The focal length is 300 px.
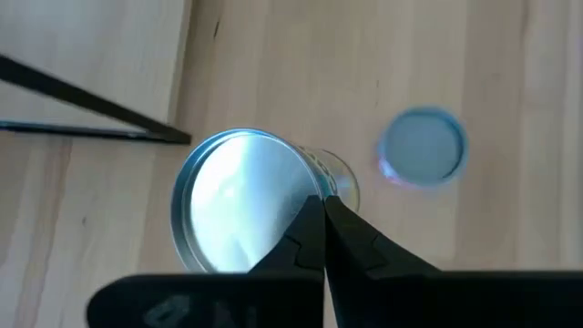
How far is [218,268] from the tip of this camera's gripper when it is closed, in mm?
51

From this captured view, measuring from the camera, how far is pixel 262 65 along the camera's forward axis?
0.957ft

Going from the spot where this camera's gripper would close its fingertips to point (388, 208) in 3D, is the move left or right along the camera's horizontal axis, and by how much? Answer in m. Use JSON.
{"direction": "right", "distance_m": 0.075}

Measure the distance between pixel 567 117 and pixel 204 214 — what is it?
305mm

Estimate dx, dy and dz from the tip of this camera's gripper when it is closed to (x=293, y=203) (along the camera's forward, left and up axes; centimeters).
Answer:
(0.5, 1.0, 0.3)

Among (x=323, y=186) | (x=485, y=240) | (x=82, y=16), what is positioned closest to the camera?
(x=323, y=186)

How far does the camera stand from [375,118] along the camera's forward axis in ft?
0.889

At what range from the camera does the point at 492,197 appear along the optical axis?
250 mm

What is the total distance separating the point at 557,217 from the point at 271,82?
0.273m

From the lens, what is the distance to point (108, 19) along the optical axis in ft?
0.876

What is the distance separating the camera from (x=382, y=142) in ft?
0.806

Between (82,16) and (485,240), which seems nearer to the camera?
(485,240)

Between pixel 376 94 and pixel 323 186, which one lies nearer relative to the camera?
pixel 323 186

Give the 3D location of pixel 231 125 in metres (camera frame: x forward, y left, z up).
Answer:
(0.287, 0.058, 0.036)

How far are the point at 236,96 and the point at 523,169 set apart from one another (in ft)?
0.868

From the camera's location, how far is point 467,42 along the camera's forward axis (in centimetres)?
26.9

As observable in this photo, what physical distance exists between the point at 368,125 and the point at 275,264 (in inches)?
9.05

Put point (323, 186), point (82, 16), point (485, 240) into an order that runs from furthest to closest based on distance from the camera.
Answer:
point (82, 16) > point (485, 240) > point (323, 186)

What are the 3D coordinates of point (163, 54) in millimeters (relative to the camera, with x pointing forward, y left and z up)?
(255, 111, 94)

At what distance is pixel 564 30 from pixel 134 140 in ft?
1.352

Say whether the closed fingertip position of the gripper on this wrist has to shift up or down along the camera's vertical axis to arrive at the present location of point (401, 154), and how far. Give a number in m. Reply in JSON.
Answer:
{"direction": "up", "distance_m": 0.025}

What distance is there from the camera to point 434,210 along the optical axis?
25.5 centimetres

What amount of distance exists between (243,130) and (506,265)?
25.3 cm

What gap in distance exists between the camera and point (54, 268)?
0.292 meters

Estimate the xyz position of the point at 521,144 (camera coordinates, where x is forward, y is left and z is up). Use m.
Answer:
(0.252, -0.198, 0.015)

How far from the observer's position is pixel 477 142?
0.257m

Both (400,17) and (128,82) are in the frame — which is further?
(400,17)
